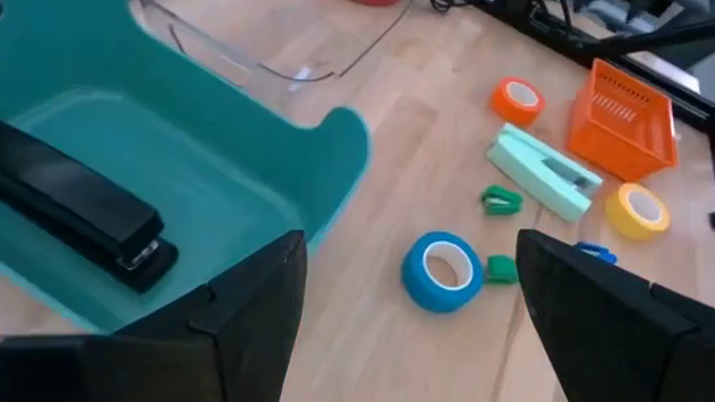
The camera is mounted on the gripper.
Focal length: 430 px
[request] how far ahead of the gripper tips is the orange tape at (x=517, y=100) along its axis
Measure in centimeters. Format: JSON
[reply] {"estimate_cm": 40.8}
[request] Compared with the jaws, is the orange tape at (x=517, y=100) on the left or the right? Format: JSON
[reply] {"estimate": "right"}
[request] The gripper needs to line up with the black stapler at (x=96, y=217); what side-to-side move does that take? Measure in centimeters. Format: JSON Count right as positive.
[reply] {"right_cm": -16.9}
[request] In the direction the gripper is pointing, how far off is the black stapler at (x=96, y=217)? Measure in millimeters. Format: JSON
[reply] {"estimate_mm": 123}
